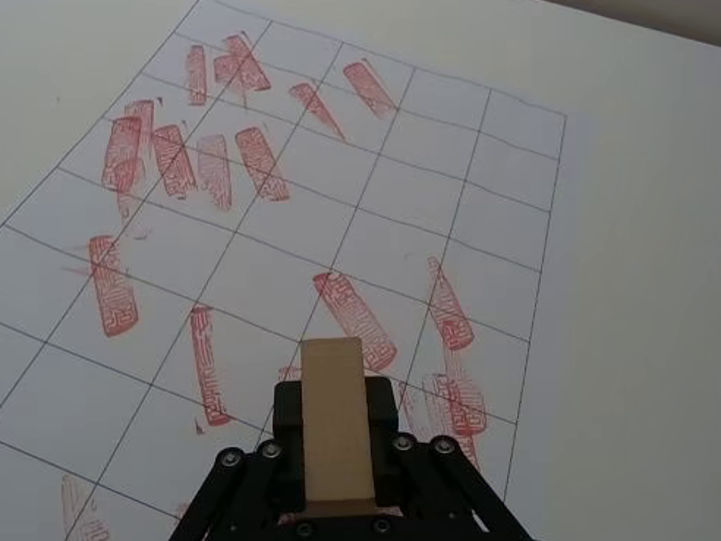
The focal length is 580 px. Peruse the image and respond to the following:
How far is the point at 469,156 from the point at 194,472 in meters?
0.174

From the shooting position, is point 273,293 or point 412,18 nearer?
point 273,293

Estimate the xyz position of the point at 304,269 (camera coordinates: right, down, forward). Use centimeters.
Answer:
(-2.3, -0.1, 22.7)

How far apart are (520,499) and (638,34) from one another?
0.256m

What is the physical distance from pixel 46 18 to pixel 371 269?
20.1 centimetres

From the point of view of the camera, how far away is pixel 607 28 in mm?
317

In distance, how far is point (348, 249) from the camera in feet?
0.766

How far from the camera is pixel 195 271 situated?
0.219 meters

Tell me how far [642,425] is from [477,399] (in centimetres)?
6.3

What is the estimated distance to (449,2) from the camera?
0.309 metres

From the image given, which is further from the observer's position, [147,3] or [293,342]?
[147,3]

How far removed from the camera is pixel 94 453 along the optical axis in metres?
0.188

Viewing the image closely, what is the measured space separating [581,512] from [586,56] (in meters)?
0.223

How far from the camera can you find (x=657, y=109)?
29.1 cm

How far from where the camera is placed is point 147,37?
26.7 centimetres

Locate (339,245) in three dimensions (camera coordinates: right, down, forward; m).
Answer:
(-0.009, -0.010, 0.234)

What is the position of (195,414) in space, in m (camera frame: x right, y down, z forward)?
(-0.057, 0.050, 0.197)

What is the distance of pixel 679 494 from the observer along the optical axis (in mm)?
214

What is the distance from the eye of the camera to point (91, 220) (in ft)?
0.725

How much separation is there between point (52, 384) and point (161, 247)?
6.3cm
